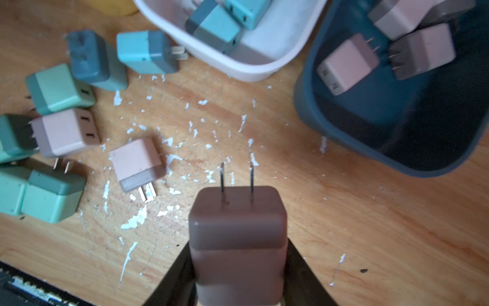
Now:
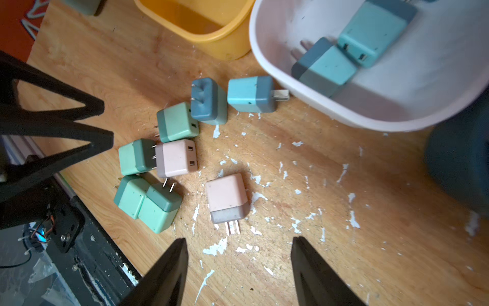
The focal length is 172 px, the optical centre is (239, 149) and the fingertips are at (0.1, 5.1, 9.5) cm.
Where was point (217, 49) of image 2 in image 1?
[100, 1]
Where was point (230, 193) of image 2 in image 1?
[139, 157]
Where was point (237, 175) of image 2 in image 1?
[146, 139]
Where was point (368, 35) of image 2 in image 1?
out of view
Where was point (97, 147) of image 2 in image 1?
out of view
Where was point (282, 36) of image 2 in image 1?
out of view
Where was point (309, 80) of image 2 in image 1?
[201, 36]
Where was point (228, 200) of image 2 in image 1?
[137, 164]
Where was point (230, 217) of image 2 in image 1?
[141, 181]
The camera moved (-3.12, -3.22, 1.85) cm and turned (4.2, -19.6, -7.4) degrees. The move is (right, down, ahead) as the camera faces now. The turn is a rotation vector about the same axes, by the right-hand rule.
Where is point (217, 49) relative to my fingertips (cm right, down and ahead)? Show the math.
Same point in image 1: (100, 1)
Lens distortion: small, but non-square pixels can throw off triangulation
Depth by eye ≈ 18.7 cm
Right of the camera ≈ -2.4 cm
Down from the camera ≈ -10.1 cm
Offset = (right, down, depth) - fingertips = (-2.4, -10.1, 18.7) - (0.1, 5.1, 9.5) = (-2.5, -15.2, 9.2) cm
Between the fingers? no
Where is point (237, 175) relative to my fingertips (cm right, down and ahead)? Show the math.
Same point in image 1: (146, 139)
Lens distortion: small, but non-square pixels can throw off triangulation
Depth by eye ≈ 19.6 cm
Right of the camera ≈ -0.2 cm
Down from the camera ≈ 2.7 cm
Offset = (right, down, depth) - fingertips = (-0.2, 2.7, 19.6) - (0.1, 5.1, 9.5) = (-0.3, -2.4, 10.1) cm
Between the fingers? no
